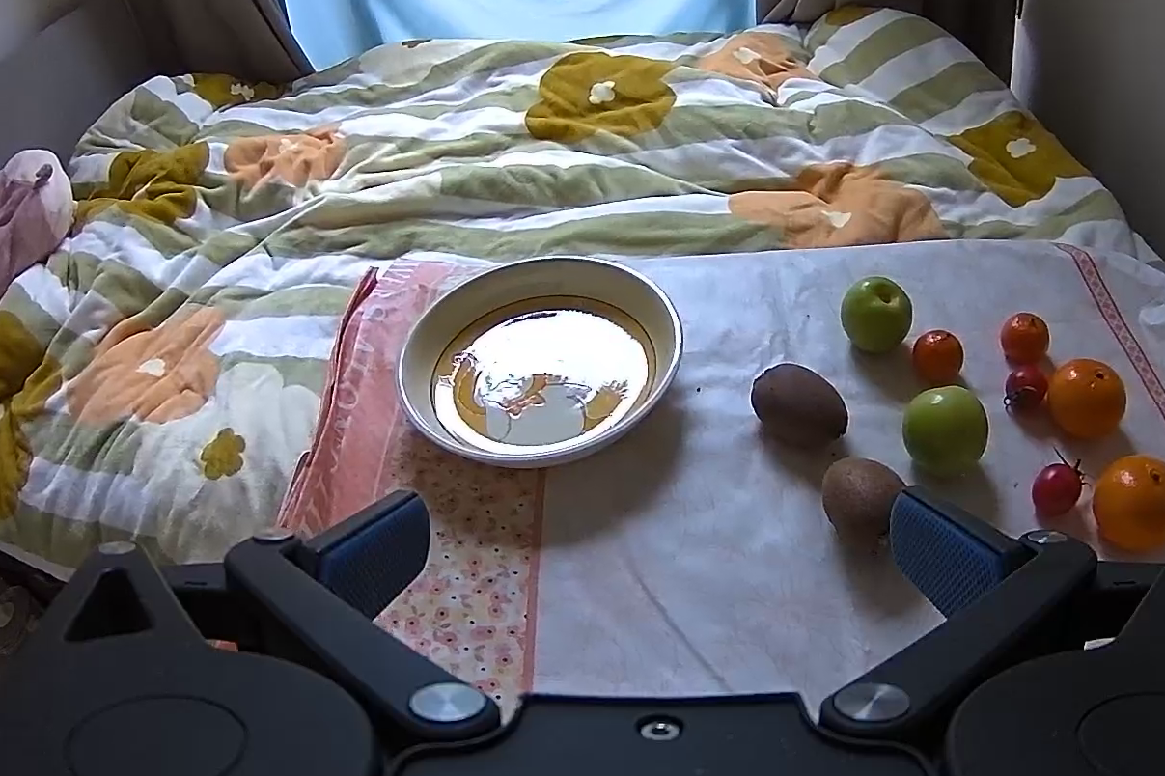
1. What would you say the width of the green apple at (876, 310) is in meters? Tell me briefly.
The width across the green apple at (876, 310) works out to 0.051 meters.
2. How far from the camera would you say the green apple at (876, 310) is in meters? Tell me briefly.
The camera sees the green apple at (876, 310) at a depth of 0.488 meters.
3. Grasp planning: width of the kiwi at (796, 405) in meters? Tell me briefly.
The real-world width of the kiwi at (796, 405) is close to 0.052 meters.
